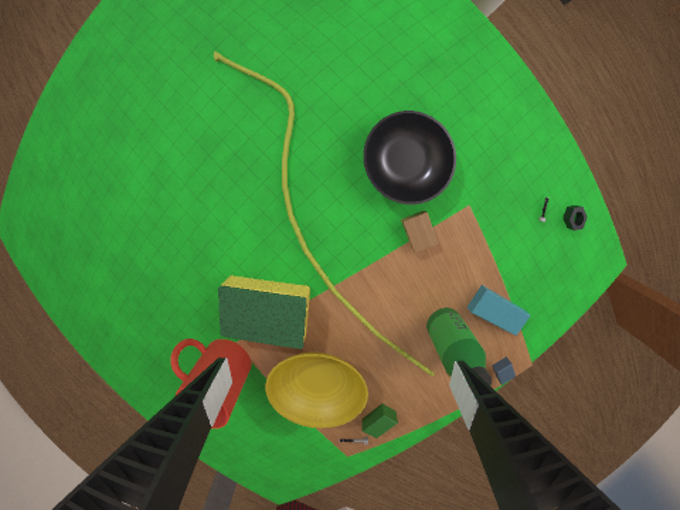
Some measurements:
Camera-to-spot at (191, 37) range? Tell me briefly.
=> That's 0.291 m.
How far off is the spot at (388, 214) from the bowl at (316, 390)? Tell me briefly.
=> It's about 0.276 m.
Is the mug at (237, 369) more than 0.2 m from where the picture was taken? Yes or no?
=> Yes
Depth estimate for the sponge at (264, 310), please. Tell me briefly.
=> I'd estimate 0.347 m.
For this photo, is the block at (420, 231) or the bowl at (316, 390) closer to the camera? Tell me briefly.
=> the block
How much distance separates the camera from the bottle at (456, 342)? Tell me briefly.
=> Approximately 0.309 m.
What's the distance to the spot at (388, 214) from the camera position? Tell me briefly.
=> I'd say 0.354 m.
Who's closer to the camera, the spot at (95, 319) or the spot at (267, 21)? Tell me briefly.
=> The spot at (267, 21) is closer to the camera.
